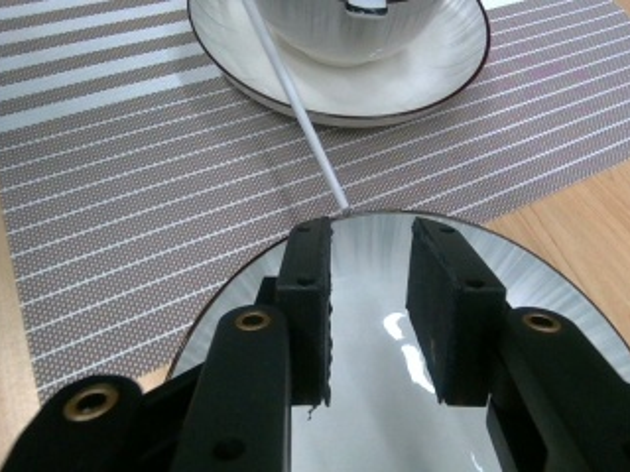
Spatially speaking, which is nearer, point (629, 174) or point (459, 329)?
point (459, 329)

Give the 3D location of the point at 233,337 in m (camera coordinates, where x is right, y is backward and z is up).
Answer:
(-0.012, -0.066, -0.016)

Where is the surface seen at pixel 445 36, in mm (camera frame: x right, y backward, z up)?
(84, -271, 129)

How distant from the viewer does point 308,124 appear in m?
0.20

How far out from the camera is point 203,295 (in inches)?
7.73

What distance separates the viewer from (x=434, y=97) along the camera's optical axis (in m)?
0.24

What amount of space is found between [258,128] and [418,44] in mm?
117

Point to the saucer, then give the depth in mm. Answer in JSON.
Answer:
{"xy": [375, 93], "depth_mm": 255}

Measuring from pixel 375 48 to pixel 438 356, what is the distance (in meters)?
0.18

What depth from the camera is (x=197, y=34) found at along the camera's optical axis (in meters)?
0.23

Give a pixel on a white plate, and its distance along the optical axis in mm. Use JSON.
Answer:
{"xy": [404, 354], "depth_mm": 179}

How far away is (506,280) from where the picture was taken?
18.0cm

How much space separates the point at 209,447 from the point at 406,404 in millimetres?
140

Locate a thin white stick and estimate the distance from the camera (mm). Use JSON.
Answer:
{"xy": [298, 113], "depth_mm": 204}

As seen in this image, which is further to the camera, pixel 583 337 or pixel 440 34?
pixel 440 34

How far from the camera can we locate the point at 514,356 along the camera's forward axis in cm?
6.4

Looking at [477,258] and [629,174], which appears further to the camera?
[629,174]

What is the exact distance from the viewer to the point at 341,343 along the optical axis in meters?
0.18

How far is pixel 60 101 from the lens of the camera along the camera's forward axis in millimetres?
242

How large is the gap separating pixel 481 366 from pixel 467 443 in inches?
4.42
